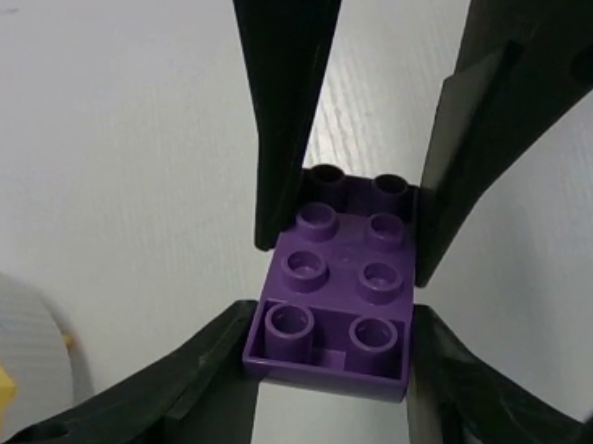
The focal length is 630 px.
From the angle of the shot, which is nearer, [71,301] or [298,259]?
[298,259]

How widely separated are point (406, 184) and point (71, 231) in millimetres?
268

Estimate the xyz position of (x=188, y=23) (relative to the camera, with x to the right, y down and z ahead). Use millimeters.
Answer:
(-66, -121, 389)

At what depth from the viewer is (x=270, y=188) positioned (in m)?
0.136

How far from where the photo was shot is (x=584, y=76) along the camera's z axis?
100mm

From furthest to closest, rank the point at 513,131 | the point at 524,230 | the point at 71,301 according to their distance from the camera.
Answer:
the point at 71,301 > the point at 524,230 > the point at 513,131

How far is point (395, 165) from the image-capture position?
1.160 ft

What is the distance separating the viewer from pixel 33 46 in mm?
399

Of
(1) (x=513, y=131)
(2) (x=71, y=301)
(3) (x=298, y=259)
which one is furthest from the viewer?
(2) (x=71, y=301)

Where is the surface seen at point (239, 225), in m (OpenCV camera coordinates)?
(-0.032, 0.001, 0.357)

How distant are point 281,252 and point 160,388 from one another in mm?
51

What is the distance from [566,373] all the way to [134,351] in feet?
0.770

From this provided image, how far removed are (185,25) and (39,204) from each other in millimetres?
137

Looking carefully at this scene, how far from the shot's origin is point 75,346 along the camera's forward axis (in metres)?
0.356

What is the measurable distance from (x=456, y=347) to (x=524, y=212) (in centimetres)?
25.1

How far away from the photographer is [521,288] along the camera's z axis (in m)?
0.330

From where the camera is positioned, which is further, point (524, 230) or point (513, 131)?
point (524, 230)

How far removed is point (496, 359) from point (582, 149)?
0.422ft

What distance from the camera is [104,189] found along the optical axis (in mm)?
373

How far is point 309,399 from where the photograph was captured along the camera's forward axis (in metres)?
0.331

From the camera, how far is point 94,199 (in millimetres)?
372

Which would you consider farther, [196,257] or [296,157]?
[196,257]

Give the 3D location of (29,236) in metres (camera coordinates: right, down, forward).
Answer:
(-0.154, 0.008, 0.373)
